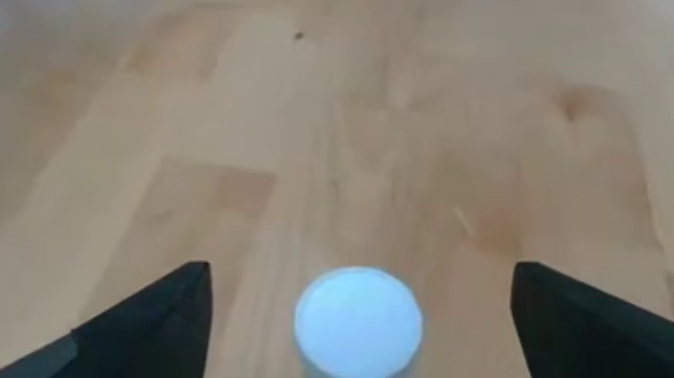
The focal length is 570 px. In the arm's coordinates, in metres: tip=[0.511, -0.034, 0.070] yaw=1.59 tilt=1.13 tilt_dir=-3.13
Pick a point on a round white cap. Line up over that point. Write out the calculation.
Round white cap: pixel (356, 359)
Where the gripper would land: (355, 314)
Gap right in the image: about 0.000 m
Gap up in the image: about -0.009 m
Image right, in the arm's axes = (cos(yaw), sin(yaw)) = (cos(1.59), sin(1.59)) = (-0.019, 1.000)
Image up, in the arm's axes = (-sin(yaw), cos(yaw)) = (-1.000, -0.019)
Move = gap right * image right + gap up * image up = 0.000 * (-0.019, 1.000) + (-0.009) * (-1.000, -0.019) = (0.009, 0.000) m
New position = tip + move = (0.511, -0.034) + (0.009, 0.000) = (0.520, -0.034) m
Distance to move = sqrt(0.009^2 + 0.000^2) = 0.009 m
Lined up before moving (within 0.02 m)? 0.009 < 0.02, so yes
